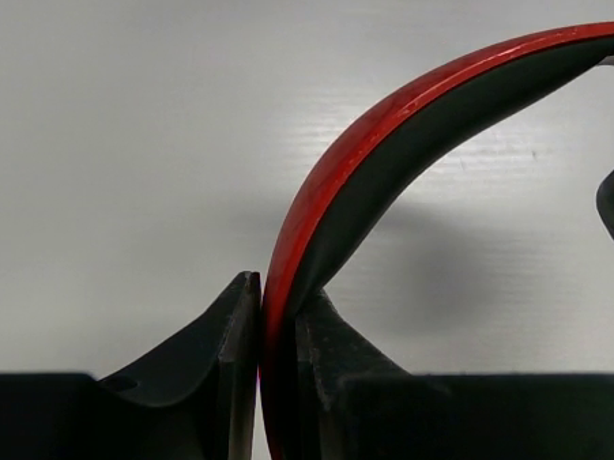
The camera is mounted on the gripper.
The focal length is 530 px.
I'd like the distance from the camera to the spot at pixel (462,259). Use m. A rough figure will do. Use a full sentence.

The estimated depth of the spot at pixel (462,259) from the camera is 0.29 m.

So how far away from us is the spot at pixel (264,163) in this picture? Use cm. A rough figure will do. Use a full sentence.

Seen from the camera, the spot at pixel (264,163) lies at a depth of 28 cm.

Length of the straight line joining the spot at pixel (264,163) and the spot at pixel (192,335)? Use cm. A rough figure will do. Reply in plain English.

Straight-line distance, the spot at pixel (264,163) to the spot at pixel (192,335): 19 cm.

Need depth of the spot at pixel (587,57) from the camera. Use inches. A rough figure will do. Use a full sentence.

In this image, the depth of the spot at pixel (587,57) is roughly 4 in.

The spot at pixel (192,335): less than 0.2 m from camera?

yes

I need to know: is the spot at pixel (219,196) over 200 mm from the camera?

yes

